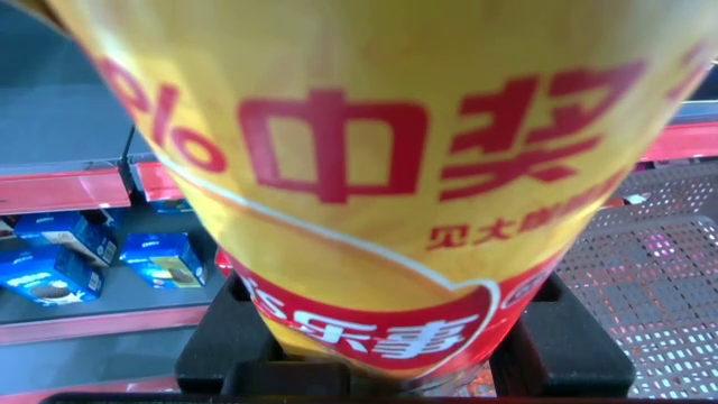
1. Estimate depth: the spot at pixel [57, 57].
17.7 in.
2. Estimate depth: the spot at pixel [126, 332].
I'd estimate 28.8 in.
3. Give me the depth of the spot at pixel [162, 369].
The depth is 27.9 in.
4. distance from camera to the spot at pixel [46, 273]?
About 23.5 in.
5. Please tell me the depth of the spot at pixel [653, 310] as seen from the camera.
It's 18.0 in away.
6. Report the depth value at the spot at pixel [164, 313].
The spot at pixel [164, 313] sits about 27.6 in away.
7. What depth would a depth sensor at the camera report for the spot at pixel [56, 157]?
I'd say 14.3 in.
